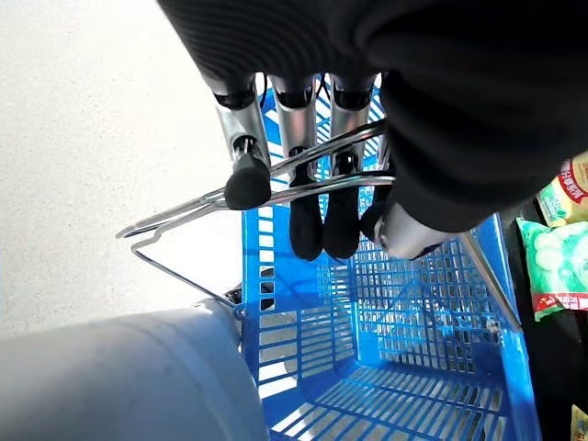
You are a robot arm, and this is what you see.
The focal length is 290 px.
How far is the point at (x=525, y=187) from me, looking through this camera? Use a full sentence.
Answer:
Relative to the camera, the point at (x=525, y=187) sits at a depth of 6.2 cm.
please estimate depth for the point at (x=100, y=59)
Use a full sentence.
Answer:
The point at (x=100, y=59) sits 59.9 cm from the camera.
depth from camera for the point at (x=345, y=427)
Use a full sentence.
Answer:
From the viewpoint of this photo, the point at (x=345, y=427) is 30.1 cm away.
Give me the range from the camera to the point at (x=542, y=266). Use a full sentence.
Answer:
Looking through the camera, the point at (x=542, y=266) is about 44.7 cm away.
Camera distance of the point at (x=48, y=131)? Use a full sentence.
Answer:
Seen from the camera, the point at (x=48, y=131) lies at a depth of 54.3 cm.
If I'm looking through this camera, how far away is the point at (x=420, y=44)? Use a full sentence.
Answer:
By my estimate, the point at (x=420, y=44) is 4.8 cm from the camera.
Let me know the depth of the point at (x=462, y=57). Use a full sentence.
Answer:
The distance from the camera to the point at (x=462, y=57) is 4.6 cm.
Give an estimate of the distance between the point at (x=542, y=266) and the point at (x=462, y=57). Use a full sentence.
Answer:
The direct distance between the point at (x=542, y=266) and the point at (x=462, y=57) works out to 53.7 cm.
